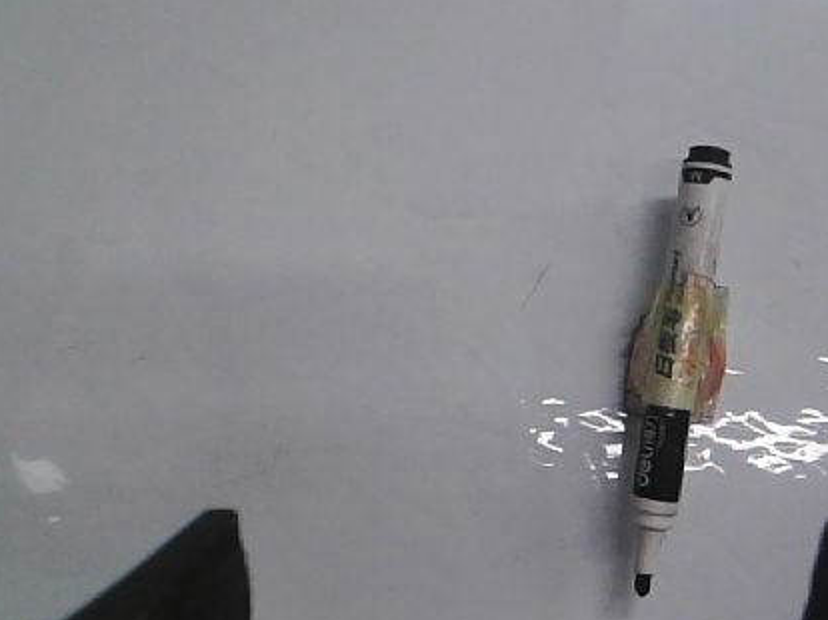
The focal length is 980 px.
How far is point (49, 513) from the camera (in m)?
0.305
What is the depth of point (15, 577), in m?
0.303
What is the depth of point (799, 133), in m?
0.327
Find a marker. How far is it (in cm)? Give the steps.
Position in the image: (673, 373)
Edge pixels: (644, 595), (700, 147)
Span in the image = √((700 − 644)² + (595 − 147)²) = 451 px
Actual span ≈ 13.5 cm
Distance = focal length × actual span / span in the image = 980 × 13.5 / 451 = 29.3 cm
